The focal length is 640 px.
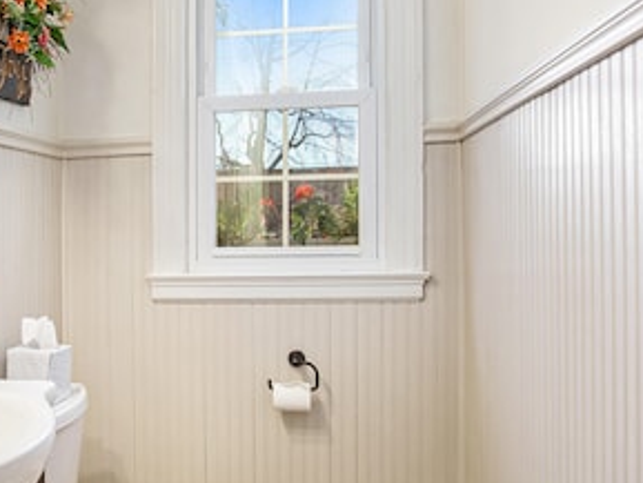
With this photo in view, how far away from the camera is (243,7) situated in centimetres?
215

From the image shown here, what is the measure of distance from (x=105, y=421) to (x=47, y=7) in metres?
1.34

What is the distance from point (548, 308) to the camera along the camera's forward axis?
1.39m

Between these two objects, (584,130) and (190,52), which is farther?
(190,52)

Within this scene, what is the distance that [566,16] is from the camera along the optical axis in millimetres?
1284

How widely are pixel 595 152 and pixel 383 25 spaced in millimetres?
1114

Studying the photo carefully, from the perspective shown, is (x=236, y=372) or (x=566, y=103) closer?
(x=566, y=103)

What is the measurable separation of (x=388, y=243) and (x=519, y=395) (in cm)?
68

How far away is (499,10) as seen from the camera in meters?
1.70

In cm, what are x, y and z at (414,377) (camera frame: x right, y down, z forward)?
(26, 41, 209)

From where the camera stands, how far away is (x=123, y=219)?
6.76 ft

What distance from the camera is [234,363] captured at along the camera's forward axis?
6.77ft

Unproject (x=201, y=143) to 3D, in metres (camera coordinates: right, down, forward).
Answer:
(-0.41, -0.33, 2.11)

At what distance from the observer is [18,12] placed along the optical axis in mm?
1515

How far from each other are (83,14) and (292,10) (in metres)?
0.71

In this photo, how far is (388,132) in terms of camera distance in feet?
6.88

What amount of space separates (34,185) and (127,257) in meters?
0.39

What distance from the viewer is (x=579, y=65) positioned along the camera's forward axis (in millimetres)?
1198

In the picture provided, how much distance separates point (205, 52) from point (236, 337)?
97cm

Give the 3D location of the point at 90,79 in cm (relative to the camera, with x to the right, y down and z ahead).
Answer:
(-79, -56, 204)
